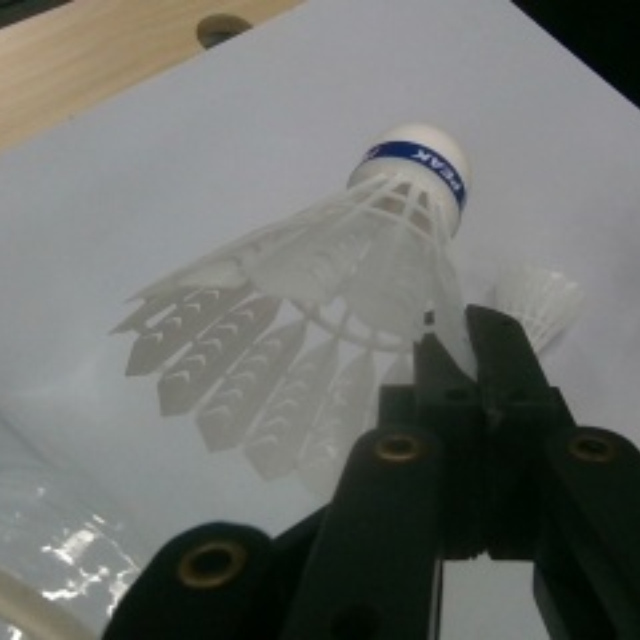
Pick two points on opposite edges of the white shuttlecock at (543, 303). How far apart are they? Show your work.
Actual span ≈ 5.1 cm
Opposite edges: (513, 270), (566, 327)
Apparent span = √((566 - 513)² + (327 - 270)²) = 78 px
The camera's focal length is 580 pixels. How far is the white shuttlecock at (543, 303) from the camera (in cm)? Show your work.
Distance from the camera = focal length · actual span / apparent span = 580 · 5.1 / 78 = 37.9 cm
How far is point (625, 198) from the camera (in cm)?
49.5
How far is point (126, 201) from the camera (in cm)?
35.5
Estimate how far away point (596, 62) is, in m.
0.657
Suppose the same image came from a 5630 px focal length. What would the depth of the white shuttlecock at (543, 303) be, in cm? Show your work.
Distance from the camera = focal length · actual span / apparent span = 5630 · 5.1 / 78 = 368.1 cm
